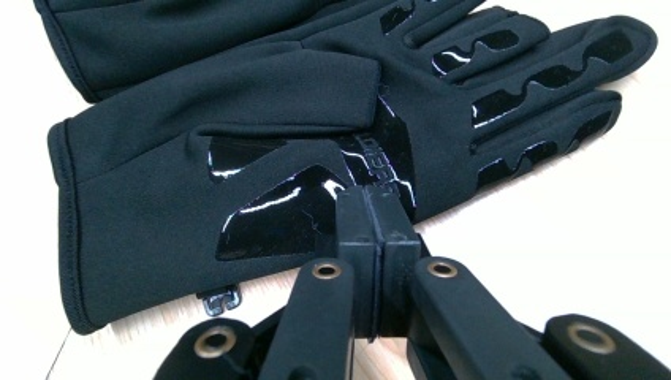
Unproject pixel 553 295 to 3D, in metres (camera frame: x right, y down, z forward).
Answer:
(0.073, 0.036, 0.115)

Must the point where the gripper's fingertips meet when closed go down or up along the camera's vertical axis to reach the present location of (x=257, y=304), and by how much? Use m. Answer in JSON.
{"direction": "down", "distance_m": 0.031}

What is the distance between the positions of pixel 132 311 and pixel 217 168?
53 mm

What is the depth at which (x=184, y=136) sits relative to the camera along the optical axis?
134 mm

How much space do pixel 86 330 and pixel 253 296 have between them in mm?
50

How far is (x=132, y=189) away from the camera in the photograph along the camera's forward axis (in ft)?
0.399

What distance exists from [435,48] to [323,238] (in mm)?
104

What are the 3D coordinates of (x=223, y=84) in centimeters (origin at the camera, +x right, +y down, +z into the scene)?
(-4.5, -4.3, 14.1)

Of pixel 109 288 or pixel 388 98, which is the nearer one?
pixel 109 288

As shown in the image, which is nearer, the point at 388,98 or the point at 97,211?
the point at 97,211

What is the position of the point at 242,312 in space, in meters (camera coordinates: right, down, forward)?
(-0.030, 0.040, 0.112)

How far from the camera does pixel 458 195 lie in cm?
12.2

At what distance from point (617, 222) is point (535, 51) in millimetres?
79

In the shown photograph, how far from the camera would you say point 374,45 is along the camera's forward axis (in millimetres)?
159

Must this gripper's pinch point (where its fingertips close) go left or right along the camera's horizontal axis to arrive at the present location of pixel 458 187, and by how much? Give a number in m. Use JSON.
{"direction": "right", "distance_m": 0.035}

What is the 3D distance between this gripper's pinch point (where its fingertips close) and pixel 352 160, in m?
0.022

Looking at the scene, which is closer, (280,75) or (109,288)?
(109,288)

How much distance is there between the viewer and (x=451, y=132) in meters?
0.131

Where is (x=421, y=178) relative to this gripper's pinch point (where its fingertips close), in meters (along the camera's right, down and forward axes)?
(0.022, -0.011, 0.010)

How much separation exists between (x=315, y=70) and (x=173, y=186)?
7.4 cm

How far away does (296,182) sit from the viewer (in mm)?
119

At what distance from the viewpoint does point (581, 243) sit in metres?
0.121

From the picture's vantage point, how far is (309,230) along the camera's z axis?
0.114 metres

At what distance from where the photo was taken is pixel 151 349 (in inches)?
4.59

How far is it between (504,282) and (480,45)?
101 millimetres
